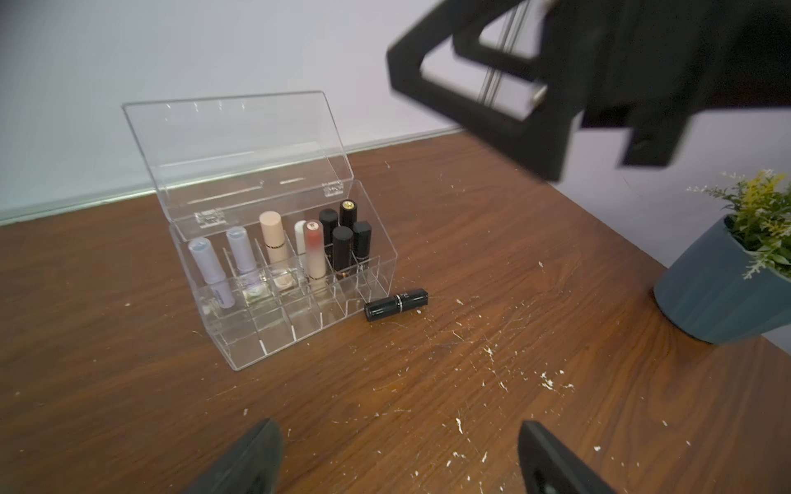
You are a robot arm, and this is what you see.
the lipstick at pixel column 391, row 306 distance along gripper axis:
0.203 m
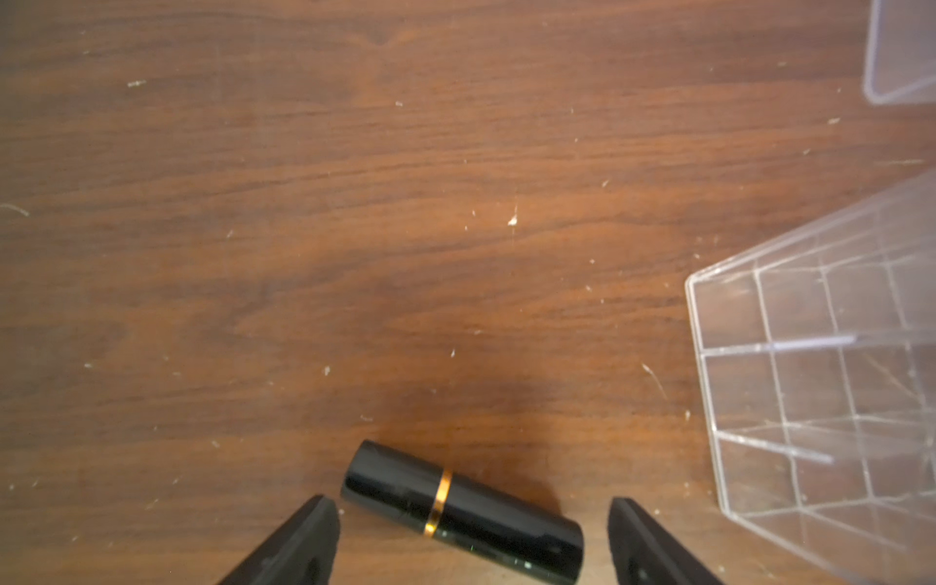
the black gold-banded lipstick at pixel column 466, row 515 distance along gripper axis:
0.006 m
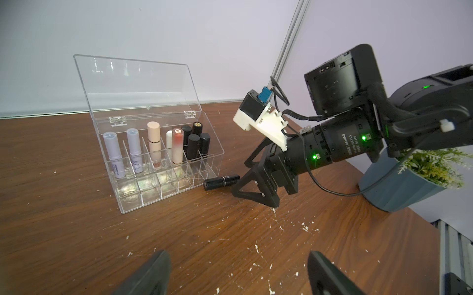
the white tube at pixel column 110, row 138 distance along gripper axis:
0.173 m
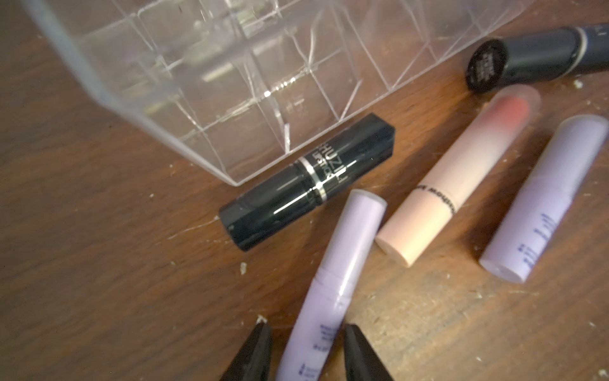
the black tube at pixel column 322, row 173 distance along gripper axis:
0.021 m
